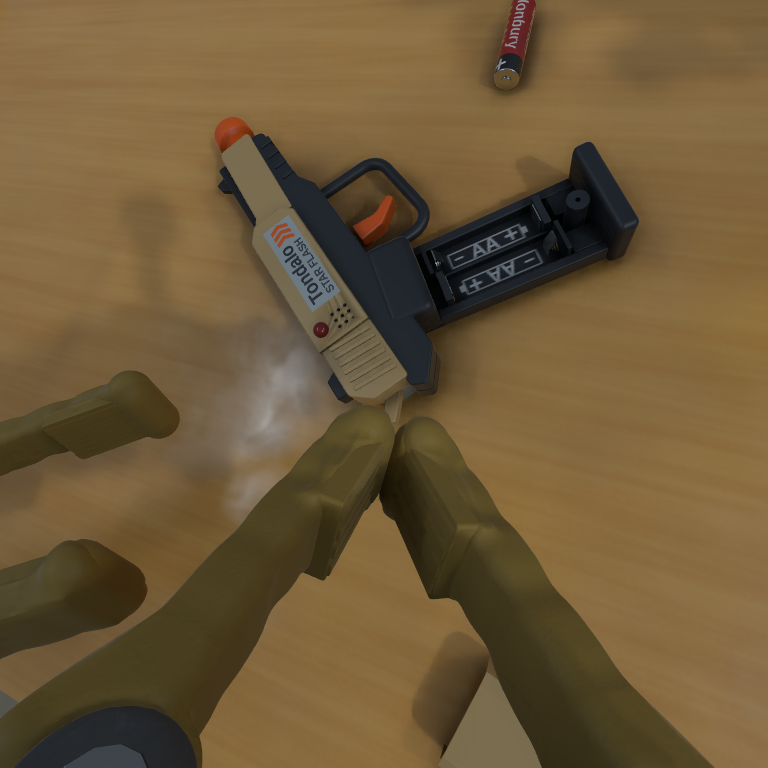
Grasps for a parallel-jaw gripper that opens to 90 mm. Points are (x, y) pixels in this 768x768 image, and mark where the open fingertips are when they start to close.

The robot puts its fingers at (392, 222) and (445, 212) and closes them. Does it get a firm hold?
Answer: Yes

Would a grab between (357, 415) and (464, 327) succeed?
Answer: No

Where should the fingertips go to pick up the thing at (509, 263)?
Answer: [[386, 223], [445, 196]]

